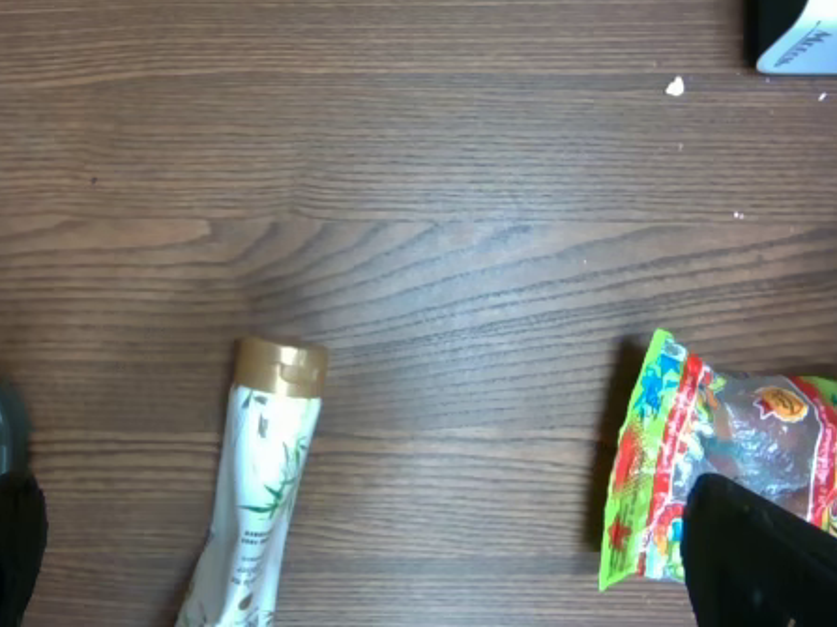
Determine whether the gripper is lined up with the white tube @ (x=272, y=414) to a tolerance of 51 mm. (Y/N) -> N
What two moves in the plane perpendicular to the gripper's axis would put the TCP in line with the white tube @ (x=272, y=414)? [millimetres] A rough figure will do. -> left: 41 mm; down: 114 mm
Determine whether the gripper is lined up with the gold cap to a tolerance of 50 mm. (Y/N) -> N
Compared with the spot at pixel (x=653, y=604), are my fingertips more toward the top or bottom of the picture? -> top
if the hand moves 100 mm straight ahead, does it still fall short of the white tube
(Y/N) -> Y
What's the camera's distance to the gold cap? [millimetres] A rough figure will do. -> 303 mm
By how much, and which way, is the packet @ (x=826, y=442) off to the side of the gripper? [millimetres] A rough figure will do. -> right: 243 mm
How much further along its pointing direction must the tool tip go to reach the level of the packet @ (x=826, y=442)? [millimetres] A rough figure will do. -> 175 mm
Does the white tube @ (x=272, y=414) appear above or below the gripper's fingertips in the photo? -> above
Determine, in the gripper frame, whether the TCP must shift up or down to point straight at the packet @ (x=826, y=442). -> down
